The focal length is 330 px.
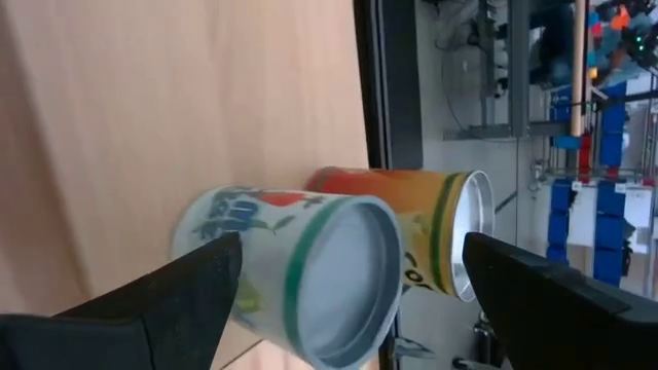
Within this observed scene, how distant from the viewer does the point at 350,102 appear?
9.90 inches

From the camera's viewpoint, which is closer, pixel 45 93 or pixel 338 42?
pixel 45 93

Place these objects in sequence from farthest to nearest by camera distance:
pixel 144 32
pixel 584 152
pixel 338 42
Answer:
pixel 584 152
pixel 338 42
pixel 144 32

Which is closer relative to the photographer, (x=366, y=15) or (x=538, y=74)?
(x=366, y=15)

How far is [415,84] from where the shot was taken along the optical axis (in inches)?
79.00

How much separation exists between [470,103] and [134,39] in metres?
2.720

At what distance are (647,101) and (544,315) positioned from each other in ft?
13.239

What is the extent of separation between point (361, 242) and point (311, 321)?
3.7 centimetres

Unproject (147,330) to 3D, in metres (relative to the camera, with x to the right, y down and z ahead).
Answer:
(-0.032, 0.025, 0.059)

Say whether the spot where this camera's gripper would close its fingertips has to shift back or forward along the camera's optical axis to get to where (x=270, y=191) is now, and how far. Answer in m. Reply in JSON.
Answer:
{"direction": "forward", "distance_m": 0.039}

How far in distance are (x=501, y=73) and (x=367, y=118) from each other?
244.4 centimetres

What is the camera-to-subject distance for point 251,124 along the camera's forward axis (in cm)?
18.5

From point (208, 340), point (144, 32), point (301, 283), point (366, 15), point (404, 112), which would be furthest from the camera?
point (404, 112)

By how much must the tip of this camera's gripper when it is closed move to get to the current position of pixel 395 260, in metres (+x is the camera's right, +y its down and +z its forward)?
(0.019, 0.013, 0.036)

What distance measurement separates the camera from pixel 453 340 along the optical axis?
2681 millimetres

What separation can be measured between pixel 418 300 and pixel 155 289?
2.305 metres

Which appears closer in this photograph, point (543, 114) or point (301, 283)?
point (301, 283)

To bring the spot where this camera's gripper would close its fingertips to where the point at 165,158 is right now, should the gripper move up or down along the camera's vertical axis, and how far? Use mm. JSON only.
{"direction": "up", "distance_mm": 32}

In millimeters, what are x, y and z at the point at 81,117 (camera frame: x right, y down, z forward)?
(-94, -27, 127)

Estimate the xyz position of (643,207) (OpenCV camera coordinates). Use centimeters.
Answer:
(292.5, 17.8, 305.0)

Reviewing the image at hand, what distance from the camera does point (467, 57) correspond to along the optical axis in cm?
242.7

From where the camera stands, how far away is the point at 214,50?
0.546 ft

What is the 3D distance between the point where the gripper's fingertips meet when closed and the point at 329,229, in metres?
0.012

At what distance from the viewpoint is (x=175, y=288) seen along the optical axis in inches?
2.67

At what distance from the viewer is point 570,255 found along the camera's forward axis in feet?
11.417

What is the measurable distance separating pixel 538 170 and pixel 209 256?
161.65 inches

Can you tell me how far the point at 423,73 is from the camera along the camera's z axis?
2.039 m
